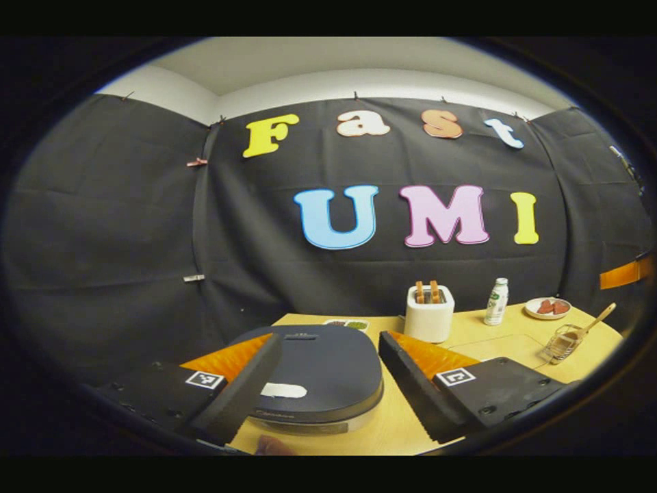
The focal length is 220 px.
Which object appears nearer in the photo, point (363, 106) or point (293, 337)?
point (293, 337)

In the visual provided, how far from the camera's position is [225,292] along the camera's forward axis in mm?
993

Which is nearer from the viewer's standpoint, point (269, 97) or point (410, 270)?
point (410, 270)

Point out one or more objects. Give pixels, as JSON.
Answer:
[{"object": "pale button", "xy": [283, 392]}, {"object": "rice cooker", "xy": [317, 379]}]

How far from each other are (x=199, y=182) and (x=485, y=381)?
1245mm

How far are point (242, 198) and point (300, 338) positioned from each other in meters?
0.807

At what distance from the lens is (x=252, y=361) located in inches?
3.56

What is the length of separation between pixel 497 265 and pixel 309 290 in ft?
2.759

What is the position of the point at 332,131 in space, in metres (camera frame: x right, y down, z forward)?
(0.020, -0.583, 0.847)

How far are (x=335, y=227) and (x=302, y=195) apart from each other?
8.34 inches

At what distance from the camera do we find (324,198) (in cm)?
87.4

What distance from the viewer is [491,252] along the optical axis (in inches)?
28.96

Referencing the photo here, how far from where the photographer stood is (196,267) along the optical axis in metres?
0.935

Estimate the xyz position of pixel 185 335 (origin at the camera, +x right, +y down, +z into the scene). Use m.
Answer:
(-0.678, 0.477, 0.786)

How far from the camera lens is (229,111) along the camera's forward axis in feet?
3.465

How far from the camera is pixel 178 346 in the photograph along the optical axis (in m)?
0.733

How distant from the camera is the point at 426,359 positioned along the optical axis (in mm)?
89

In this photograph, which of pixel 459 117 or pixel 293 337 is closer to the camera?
pixel 293 337
